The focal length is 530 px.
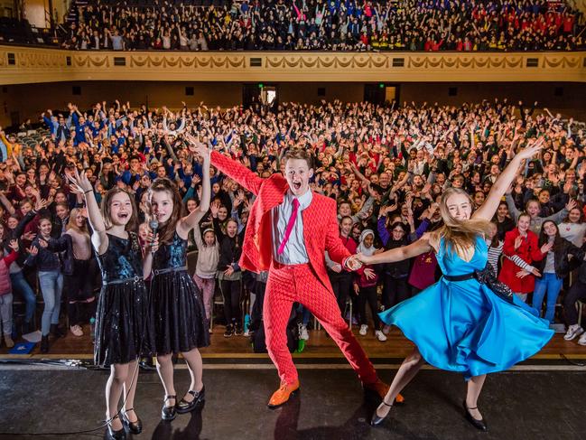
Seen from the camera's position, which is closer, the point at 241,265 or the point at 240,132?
the point at 241,265

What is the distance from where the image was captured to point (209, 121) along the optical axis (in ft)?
55.3

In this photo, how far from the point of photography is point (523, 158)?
151 inches

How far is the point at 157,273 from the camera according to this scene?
147 inches

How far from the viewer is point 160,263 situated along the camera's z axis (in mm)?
3713

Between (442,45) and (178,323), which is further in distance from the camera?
(442,45)

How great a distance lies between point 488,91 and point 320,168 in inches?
743

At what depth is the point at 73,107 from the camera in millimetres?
14031

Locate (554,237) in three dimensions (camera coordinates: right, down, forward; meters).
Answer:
(2.80, 0.18, 5.66)

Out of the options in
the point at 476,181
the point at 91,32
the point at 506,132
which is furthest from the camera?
the point at 91,32

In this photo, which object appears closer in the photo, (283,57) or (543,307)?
(543,307)

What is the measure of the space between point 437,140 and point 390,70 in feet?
27.7

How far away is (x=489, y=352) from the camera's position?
3469mm

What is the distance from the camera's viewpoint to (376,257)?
12.4 ft

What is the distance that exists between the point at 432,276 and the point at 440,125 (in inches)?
437

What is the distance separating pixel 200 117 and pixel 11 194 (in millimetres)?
9254

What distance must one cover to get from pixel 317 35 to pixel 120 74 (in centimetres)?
817

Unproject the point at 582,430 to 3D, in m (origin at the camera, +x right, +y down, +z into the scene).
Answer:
(2.07, 1.50, 3.79)

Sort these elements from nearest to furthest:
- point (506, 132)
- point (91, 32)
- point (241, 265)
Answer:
point (241, 265)
point (506, 132)
point (91, 32)

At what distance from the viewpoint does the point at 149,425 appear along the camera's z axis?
12.6 ft

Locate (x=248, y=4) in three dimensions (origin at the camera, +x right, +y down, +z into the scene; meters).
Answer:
(-1.89, -9.23, 22.66)

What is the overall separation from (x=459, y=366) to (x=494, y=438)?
24.6 inches

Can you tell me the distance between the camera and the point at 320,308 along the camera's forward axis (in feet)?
13.1
